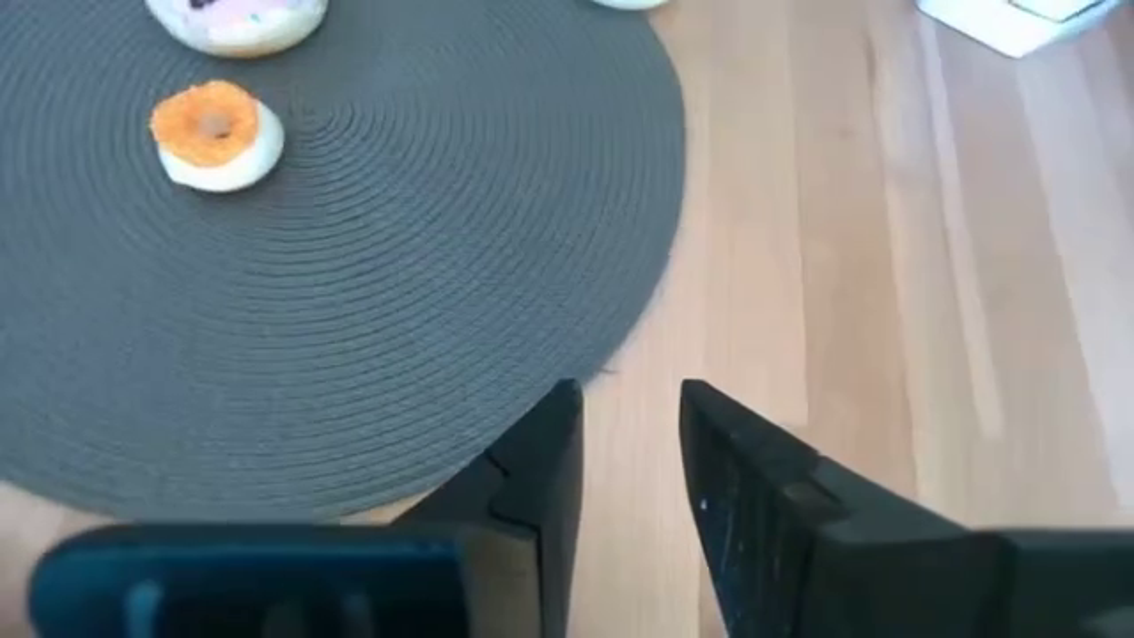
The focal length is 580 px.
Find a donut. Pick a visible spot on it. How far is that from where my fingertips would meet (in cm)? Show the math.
Where the fingertips would meet: at (623, 417), depth ≈ 10.9 cm
Donut: at (215, 126), depth ≈ 24.1 cm
Ahead = object depth - fingertip depth = 24.1 - 10.9 = 13.2 cm
Right of the fingertips ≈ -15.9 cm
Down from the fingertips ≈ -10.0 cm
Straight-line distance = √(ahead² + right² + down²) = √(13.2² + (-15.9)² + (-10.0)²) = 23.0 cm
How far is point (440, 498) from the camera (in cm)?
6.6
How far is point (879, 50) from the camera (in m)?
0.34
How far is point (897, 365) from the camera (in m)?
0.27
